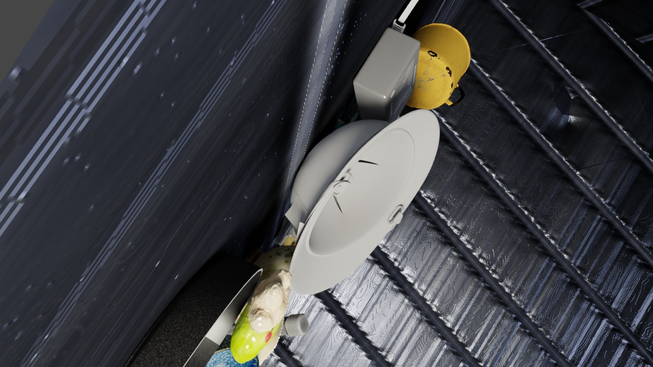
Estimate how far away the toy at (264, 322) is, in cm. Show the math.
Edges: (281, 269), (244, 363)
Actual span: about 10.9 cm
Apparent span = sqrt((281 - 244)^2 + (363 - 269)^2) = 101 px
Focal length: about 470 px
Distance = focal length * actual span / apparent span = 470 * 10.9 / 101 = 50.7 cm
